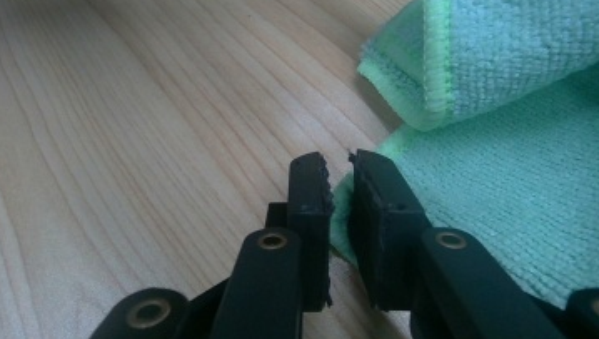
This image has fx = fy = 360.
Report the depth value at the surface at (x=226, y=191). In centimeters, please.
12.2
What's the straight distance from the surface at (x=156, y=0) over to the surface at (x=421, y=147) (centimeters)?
14.4
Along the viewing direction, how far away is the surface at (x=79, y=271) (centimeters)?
11.5
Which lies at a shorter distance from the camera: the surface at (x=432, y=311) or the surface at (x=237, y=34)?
surface at (x=432, y=311)
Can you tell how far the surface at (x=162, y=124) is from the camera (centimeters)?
13.7
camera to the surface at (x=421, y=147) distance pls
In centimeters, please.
10.2
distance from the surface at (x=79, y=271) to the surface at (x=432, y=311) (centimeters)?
10.6
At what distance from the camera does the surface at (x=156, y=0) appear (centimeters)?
17.1
